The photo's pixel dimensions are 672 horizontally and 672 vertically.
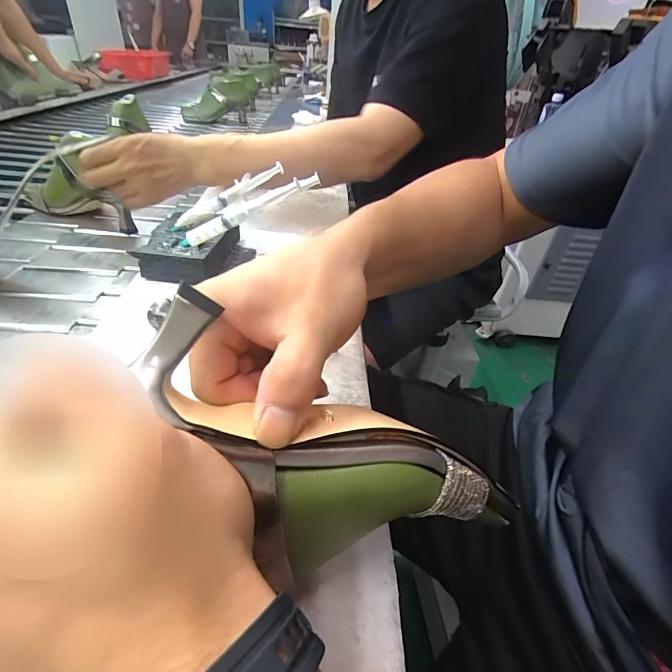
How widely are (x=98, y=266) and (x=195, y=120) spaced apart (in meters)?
1.110

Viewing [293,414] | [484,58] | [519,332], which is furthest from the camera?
[519,332]

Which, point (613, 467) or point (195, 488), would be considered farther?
point (613, 467)

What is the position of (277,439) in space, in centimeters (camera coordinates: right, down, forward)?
(-2.5, 4.4, 15.9)

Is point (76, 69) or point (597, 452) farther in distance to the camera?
point (76, 69)

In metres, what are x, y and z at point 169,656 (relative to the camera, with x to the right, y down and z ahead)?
(-0.045, 0.087, 0.103)

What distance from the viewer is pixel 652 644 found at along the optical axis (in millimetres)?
243

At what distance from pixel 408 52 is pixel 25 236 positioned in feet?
2.096

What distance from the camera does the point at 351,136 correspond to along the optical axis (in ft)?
1.699

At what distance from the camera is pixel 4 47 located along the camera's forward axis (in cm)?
113.4

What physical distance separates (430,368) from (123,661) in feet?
3.434

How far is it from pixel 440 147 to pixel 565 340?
1.437 feet

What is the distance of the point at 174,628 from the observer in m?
0.106

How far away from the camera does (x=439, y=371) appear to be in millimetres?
1104

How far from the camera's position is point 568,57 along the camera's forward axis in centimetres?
140.4

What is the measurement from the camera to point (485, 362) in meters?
1.579

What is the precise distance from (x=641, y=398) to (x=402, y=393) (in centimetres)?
28.8

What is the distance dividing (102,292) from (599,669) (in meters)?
0.604

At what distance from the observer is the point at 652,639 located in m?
0.243

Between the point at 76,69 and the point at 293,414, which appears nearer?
the point at 293,414

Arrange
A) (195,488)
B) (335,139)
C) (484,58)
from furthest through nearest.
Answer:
(484,58) > (335,139) > (195,488)

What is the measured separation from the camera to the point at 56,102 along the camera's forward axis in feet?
4.201

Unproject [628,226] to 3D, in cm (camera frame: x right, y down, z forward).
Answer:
(20.4, -7.6, 26.4)
